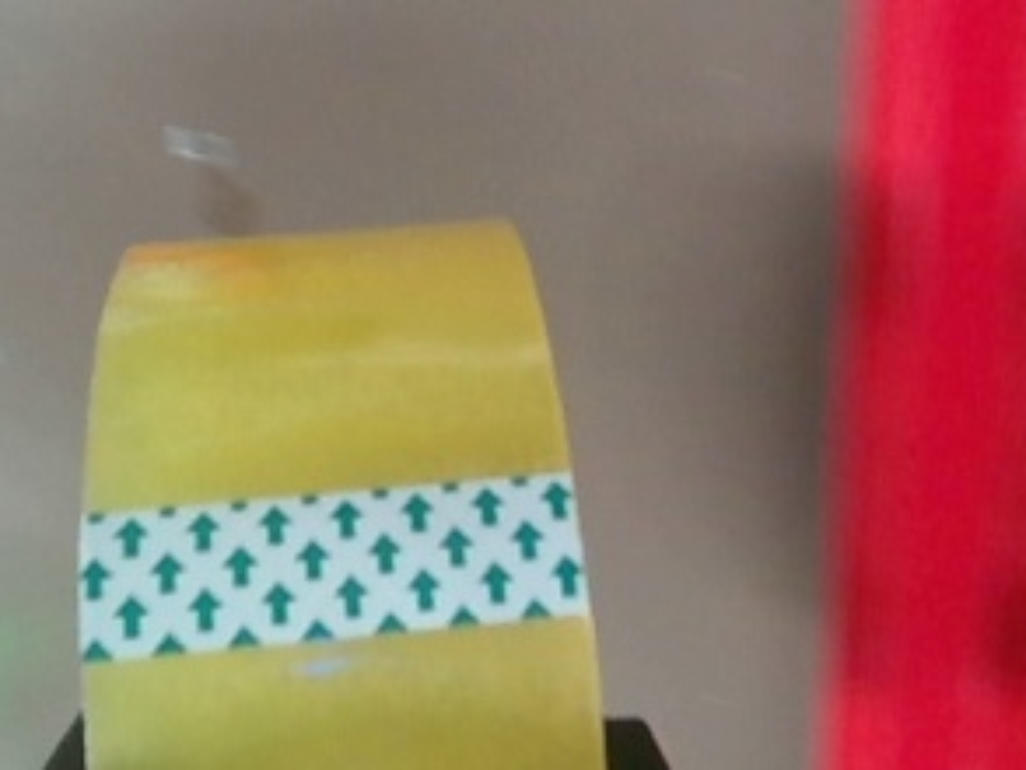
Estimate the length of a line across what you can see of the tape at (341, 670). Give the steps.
True span ~ 5.0 cm
Opposite edges: (84, 693), (598, 659)
Span in pixels = sqrt((598 - 84)**2 + (693 - 659)**2) = 515 px
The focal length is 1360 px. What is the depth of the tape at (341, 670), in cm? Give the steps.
Depth = focal length * true span / span in pixels = 1360 * 5.0 / 515 = 13.2 cm
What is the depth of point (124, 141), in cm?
52.5
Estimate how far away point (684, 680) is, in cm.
38.9
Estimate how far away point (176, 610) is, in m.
0.13
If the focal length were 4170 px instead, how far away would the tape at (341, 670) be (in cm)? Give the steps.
Depth = focal length * true span / span in pixels = 4170 * 5.0 / 515 = 40.5 cm
